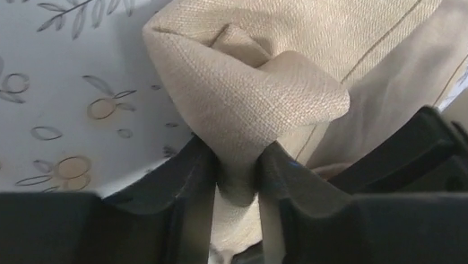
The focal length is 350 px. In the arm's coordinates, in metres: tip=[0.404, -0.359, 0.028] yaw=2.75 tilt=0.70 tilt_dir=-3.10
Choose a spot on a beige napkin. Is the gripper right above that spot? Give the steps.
Beige napkin: pixel (261, 50)
Going straight down, the gripper lands at: (226, 127)
Error right in the picture ≈ 0.012 m
Error up in the picture ≈ 0.037 m
Picture right, in the arm's axes = (cos(yaw), sin(yaw)) = (cos(2.75), sin(2.75)) = (-0.924, 0.382)
Picture up, in the arm's axes = (-sin(yaw), cos(yaw)) = (-0.382, -0.924)
Move = error right × picture right + error up × picture up = 0.012 × (-0.924, 0.382) + 0.037 × (-0.382, -0.924) = (-0.025, -0.030) m
New position = tip + move = (0.404, -0.359) + (-0.025, -0.030) = (0.379, -0.389) m
Length of the move = √((-0.025)² + (-0.030)²) = 0.039 m
Lined up (within 0.02 m)? 0.039 ≥ 0.02, so no
